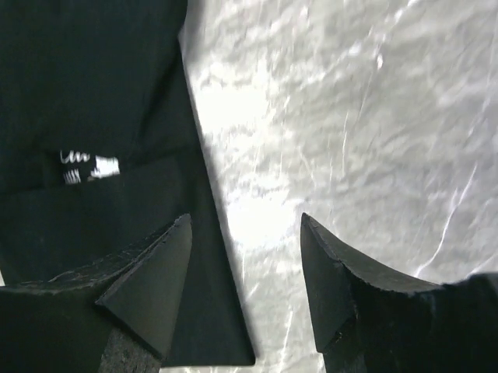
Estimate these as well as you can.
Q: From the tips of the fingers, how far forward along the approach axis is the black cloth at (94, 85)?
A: 0.161 m in the pointing direction.
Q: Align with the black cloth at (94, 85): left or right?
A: Looks like left.
